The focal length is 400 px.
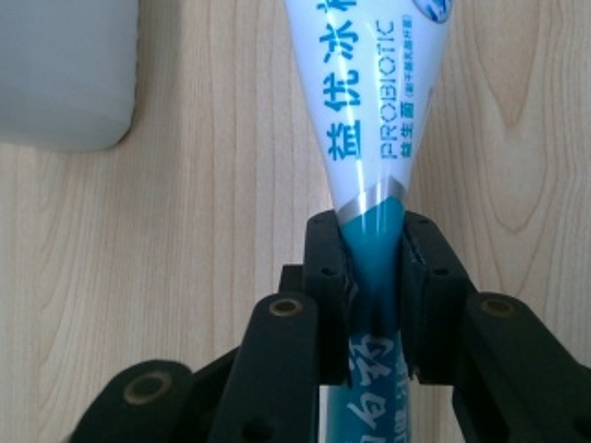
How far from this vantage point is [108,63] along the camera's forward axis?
0.186m

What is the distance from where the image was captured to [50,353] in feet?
0.736

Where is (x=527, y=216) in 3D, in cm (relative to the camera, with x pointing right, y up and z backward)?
(9.2, 0.2, -15.2)

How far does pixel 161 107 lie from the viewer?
0.201 meters

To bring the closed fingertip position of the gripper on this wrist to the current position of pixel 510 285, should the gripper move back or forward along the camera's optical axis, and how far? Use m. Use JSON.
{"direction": "forward", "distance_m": 0.042}

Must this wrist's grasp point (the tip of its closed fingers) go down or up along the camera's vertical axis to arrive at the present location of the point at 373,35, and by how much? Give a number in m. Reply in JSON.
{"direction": "up", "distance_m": 0.044}

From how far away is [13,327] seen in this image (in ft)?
0.760

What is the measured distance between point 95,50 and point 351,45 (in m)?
0.144

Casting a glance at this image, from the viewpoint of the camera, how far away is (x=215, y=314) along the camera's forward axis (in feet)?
0.637

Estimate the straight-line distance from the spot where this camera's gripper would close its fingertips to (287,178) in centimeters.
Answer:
7.8

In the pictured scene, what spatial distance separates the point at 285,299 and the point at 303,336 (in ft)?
0.036

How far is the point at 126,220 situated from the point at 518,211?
7.16 inches

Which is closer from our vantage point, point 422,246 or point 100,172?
point 422,246

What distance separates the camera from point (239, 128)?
0.189 m

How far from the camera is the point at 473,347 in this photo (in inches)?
2.55

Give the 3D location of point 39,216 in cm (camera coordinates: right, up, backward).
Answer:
(-13.7, 0.3, -22.5)

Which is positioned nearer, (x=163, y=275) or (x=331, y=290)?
(x=331, y=290)

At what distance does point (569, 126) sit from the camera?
0.481ft

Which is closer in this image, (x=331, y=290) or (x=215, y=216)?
(x=331, y=290)

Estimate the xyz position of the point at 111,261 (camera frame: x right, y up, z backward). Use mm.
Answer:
(-93, -20, -211)

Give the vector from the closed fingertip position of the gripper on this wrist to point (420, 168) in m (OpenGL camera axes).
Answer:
(0.034, 0.030, -0.052)

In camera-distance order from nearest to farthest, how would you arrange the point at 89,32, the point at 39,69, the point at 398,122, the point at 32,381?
the point at 398,122
the point at 39,69
the point at 89,32
the point at 32,381

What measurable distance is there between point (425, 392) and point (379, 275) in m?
0.101

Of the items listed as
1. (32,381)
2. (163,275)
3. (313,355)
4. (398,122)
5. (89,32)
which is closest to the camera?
(313,355)

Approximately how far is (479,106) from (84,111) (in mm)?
165

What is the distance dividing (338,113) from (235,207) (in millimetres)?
113

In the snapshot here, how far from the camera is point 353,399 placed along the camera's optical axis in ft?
0.314
